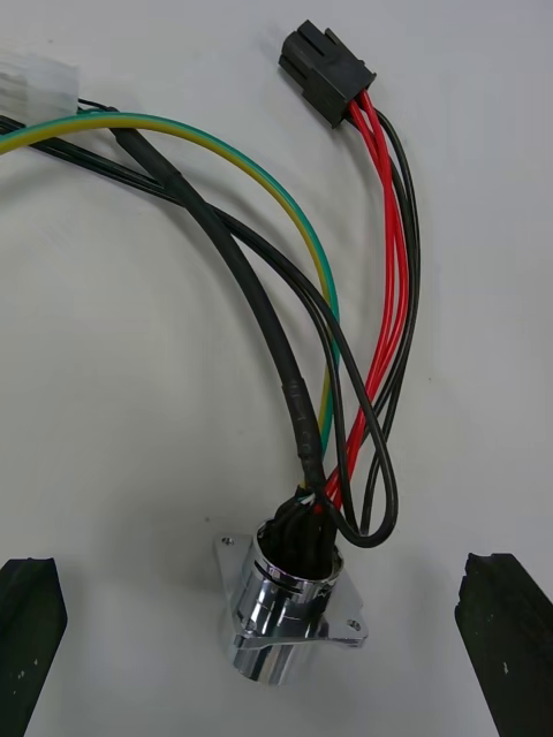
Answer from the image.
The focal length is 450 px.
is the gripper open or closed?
open
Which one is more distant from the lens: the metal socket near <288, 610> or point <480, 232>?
Point <480, 232>.
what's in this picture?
a wiring harness with a shiny round connector and several coloured wires lies on a pale surface, with two dark gripper fingers at the lower edges.
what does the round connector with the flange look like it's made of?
it looks like shiny, silvery metal.
